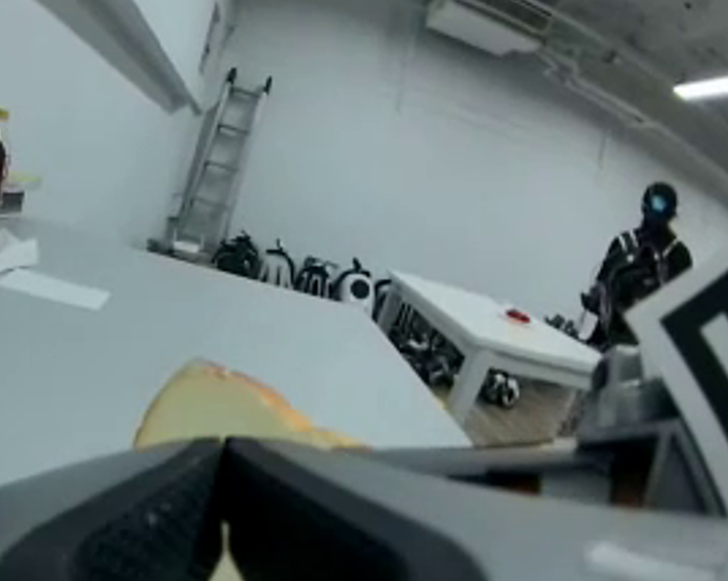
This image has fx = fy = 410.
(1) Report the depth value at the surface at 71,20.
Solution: 31.0 in
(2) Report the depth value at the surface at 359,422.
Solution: 18.5 in
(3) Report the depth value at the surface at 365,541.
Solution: 2.7 in
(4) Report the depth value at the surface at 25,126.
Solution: 29.6 in
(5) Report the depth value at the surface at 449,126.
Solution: 133.9 in
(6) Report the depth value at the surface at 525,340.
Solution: 46.6 in
